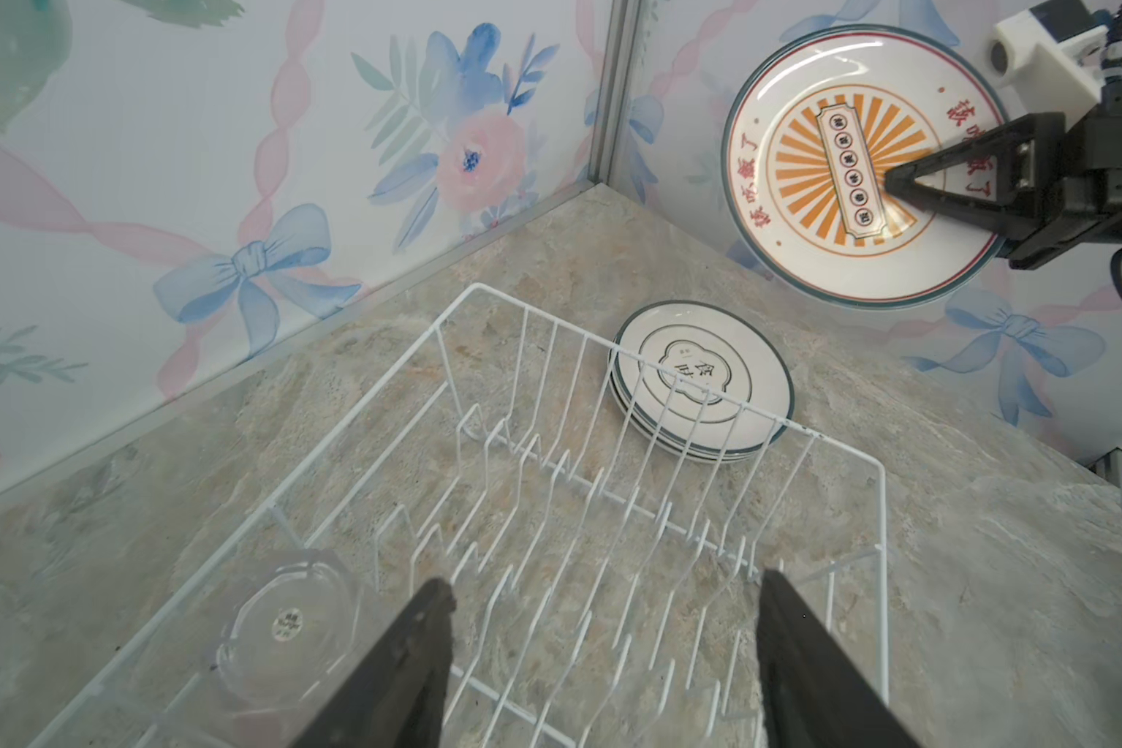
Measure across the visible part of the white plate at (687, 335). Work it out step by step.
True size ≈ 17.7 cm
Edge pixels: (624, 323), (777, 434)
Apparent size = √((777 - 624)² + (434 - 323)²) = 189 px
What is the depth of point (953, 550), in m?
0.435
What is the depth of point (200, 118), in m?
0.354
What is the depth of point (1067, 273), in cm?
50.6
